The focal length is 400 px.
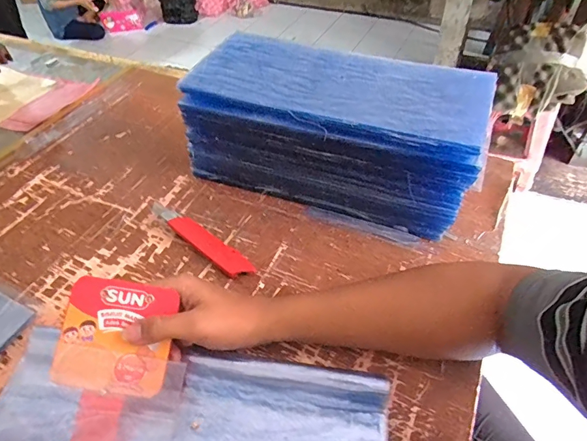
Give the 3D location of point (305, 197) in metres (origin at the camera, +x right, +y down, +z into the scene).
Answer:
(0.017, -0.033, 0.567)

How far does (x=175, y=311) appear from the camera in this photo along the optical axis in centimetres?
38.3

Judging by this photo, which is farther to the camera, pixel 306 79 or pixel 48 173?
pixel 48 173

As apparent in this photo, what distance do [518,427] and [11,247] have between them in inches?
29.16

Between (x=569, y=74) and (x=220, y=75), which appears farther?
(x=569, y=74)

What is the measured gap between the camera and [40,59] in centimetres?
95.7

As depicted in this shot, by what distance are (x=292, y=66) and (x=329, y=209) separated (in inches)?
7.86

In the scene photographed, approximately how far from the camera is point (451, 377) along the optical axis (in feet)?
1.365

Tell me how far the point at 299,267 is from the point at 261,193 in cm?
13.9

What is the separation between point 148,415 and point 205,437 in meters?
0.056

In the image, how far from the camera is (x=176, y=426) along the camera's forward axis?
37.2cm

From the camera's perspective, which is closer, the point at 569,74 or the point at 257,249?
the point at 257,249

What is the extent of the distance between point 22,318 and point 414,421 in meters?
0.440

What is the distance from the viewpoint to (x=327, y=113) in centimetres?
46.4

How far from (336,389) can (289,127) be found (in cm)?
29.6

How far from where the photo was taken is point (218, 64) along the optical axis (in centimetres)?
54.8

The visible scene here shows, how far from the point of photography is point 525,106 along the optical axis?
1.368 m

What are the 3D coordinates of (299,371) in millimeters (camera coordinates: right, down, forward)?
(6, 149, 395)

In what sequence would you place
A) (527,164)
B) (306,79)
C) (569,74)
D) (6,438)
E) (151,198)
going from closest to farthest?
(6,438) → (306,79) → (151,198) → (569,74) → (527,164)

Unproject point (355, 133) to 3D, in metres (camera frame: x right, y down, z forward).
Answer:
(0.071, -0.099, 0.456)

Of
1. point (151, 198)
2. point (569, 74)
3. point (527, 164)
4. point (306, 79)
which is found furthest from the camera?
point (527, 164)

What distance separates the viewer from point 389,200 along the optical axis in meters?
0.510

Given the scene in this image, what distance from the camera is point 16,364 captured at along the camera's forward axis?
1.376ft
